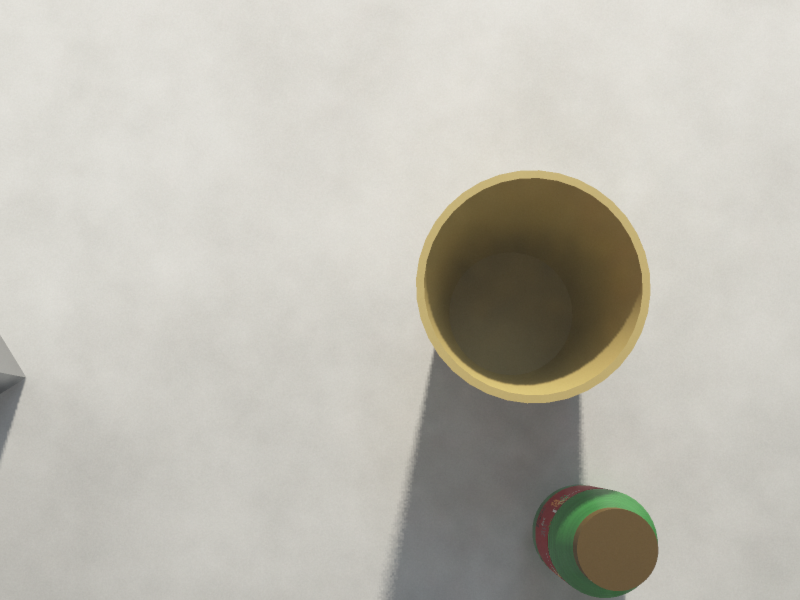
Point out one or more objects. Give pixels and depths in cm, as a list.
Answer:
- bottle (596,540): 53.0 cm

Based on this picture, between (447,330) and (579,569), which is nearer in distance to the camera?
(579,569)

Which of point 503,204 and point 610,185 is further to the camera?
point 610,185

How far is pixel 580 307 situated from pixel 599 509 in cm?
11.8

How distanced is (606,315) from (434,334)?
8.8 cm

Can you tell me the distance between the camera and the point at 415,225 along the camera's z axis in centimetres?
65.8

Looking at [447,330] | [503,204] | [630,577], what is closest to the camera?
[630,577]

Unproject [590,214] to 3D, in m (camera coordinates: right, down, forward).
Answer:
(0.074, -0.033, 0.561)

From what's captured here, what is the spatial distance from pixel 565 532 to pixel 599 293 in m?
0.106

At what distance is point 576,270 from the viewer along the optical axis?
2.045ft

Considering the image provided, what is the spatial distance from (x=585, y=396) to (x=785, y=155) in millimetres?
145

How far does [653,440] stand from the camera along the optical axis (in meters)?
0.647

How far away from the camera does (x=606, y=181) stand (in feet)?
2.164

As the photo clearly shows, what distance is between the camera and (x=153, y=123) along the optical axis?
0.662 m

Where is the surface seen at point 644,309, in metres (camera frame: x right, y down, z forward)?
(0.091, 0.004, 0.538)

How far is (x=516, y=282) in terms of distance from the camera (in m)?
0.651

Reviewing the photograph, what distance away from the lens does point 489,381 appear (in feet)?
1.852

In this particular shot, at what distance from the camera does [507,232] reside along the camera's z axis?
61.8 centimetres
